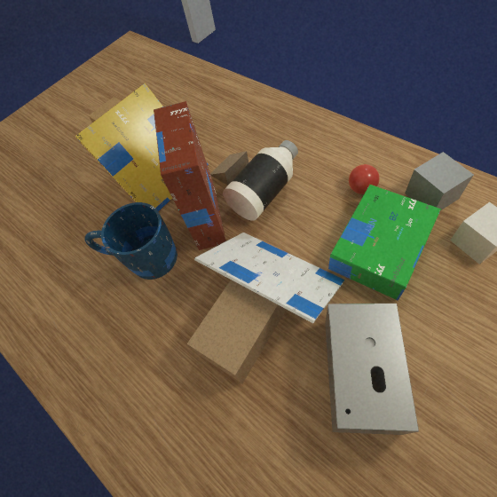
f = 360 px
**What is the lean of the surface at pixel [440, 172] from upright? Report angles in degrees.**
90 degrees.

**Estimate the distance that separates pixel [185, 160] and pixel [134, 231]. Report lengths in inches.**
6.8 inches.

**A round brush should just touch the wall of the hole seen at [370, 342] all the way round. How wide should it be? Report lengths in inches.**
0.4 inches.

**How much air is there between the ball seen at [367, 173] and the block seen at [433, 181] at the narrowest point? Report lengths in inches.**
1.6 inches.

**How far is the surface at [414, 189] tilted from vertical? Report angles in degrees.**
0 degrees.

